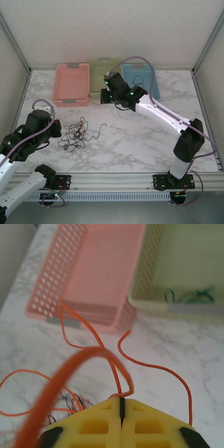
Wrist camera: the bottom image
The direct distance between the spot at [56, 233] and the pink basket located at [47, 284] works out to twelve centimetres.
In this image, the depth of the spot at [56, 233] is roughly forty-one centimetres.
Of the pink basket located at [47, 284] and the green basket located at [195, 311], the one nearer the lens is the green basket.
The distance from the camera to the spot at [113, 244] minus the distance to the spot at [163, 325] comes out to ten centimetres.
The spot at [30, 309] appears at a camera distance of thirty-eight centimetres.
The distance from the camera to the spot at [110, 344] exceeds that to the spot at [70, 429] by thirty centimetres.
